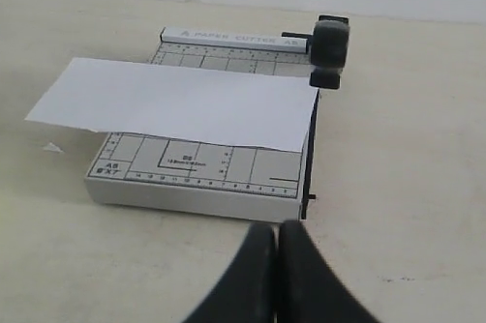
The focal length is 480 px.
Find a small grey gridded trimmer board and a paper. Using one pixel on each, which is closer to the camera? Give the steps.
Small grey gridded trimmer board: at (253, 184), depth ≈ 38.4 cm
Paper: at (100, 95), depth ≈ 46.3 cm
Depths: 38.4 < 46.3
Closer: small grey gridded trimmer board
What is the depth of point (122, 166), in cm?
39.7
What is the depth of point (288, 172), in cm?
39.3
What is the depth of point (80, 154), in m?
0.458
